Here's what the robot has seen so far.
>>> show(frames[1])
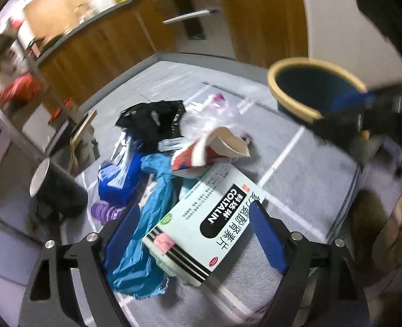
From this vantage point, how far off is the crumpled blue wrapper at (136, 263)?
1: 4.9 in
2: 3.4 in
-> 1
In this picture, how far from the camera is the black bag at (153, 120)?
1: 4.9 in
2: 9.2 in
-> 2
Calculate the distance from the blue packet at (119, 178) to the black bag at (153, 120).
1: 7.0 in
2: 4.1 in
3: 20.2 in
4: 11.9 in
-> 2
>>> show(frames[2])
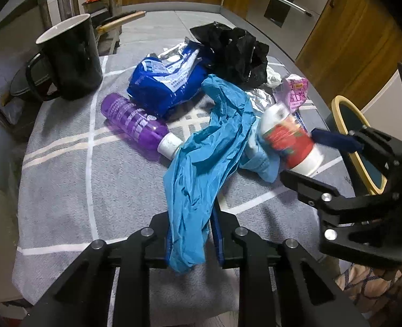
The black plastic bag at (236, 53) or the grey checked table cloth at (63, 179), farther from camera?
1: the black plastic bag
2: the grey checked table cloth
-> 1
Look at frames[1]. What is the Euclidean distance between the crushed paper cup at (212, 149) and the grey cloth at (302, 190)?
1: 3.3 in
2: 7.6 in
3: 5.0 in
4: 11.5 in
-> 3
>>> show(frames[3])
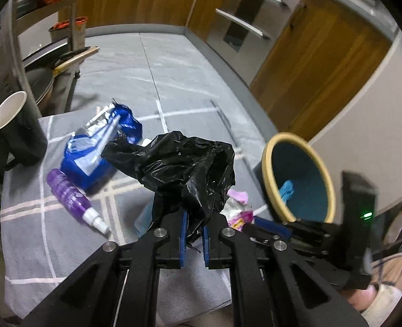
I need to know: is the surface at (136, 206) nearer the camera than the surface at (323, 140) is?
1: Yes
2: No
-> 1
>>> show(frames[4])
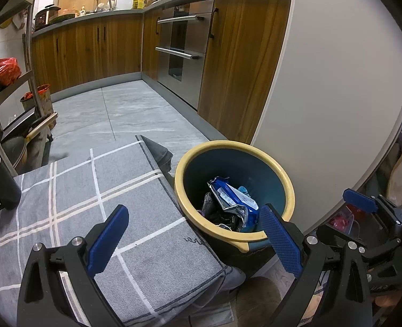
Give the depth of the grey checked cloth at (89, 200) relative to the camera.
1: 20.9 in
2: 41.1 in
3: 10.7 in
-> 3
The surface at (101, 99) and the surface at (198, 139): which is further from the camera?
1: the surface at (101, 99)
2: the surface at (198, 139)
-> 1
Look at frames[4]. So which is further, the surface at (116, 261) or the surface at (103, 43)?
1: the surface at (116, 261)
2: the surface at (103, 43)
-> 2
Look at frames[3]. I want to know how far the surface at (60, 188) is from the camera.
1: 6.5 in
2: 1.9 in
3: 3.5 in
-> 1
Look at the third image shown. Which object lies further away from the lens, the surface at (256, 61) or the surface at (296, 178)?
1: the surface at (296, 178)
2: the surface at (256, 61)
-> 2
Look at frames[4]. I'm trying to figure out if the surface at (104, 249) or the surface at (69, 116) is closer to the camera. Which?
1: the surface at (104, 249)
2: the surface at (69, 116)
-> 1
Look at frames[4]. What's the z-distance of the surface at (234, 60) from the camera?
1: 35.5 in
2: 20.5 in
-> 2
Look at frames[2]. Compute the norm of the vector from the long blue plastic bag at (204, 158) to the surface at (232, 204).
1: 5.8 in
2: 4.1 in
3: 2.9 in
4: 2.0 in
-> 3
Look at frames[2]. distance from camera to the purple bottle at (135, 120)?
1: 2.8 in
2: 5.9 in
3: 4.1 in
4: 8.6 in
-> 2
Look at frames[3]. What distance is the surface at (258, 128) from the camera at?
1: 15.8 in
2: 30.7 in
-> 2
